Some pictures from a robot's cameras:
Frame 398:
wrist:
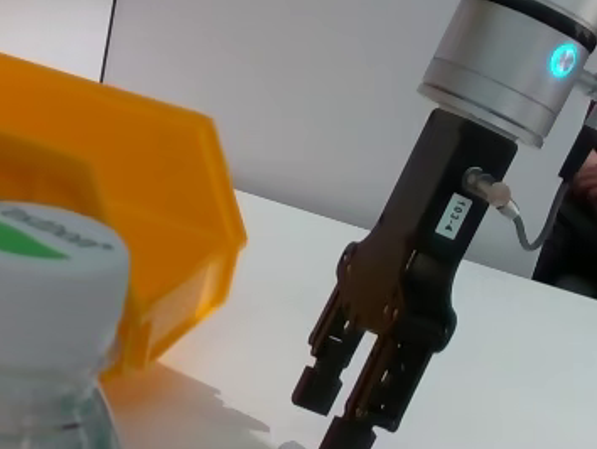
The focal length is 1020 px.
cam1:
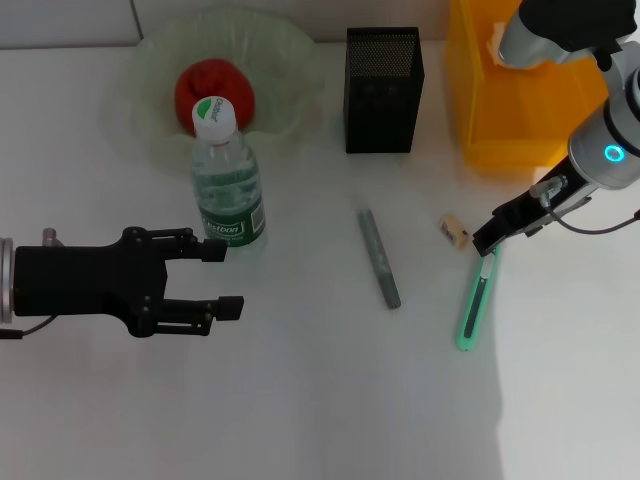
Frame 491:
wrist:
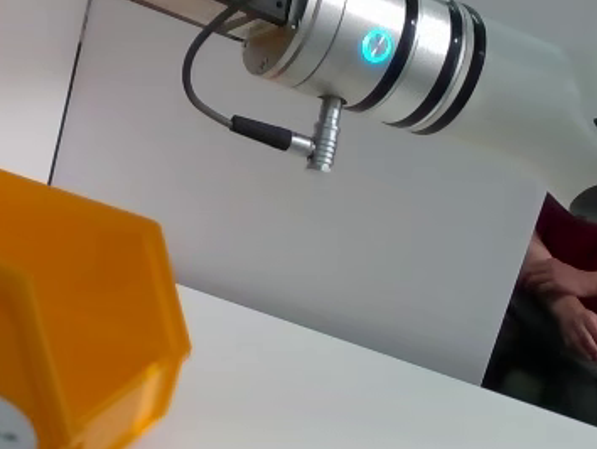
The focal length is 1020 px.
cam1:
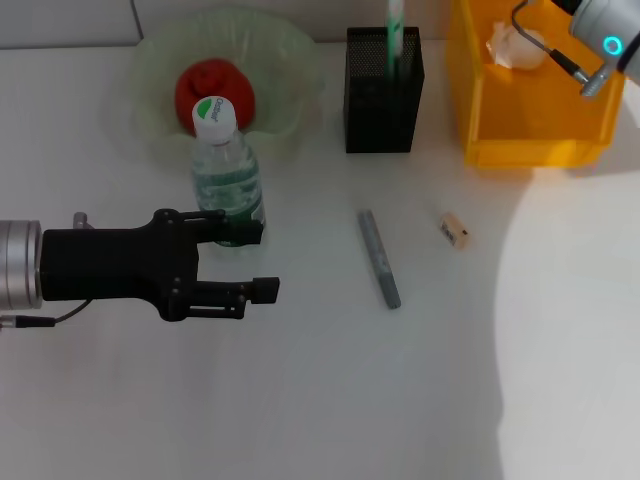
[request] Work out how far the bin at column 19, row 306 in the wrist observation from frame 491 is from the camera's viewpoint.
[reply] 411 mm.
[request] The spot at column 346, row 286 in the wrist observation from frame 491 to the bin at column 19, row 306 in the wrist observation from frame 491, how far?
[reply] 480 mm.
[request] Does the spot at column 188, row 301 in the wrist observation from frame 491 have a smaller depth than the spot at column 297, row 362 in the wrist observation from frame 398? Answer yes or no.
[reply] No.
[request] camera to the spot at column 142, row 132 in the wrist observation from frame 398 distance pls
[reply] 560 mm.
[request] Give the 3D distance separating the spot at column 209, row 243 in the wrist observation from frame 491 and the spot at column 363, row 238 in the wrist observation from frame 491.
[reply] 133 mm.
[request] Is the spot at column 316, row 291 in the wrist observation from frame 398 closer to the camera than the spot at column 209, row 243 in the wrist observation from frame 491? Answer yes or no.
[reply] Yes.
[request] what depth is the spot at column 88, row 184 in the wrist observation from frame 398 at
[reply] 429 mm.
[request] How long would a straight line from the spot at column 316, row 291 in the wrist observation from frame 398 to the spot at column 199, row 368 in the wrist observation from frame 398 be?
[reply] 168 mm.
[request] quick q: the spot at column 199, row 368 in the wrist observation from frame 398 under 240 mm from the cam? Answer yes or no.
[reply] No.
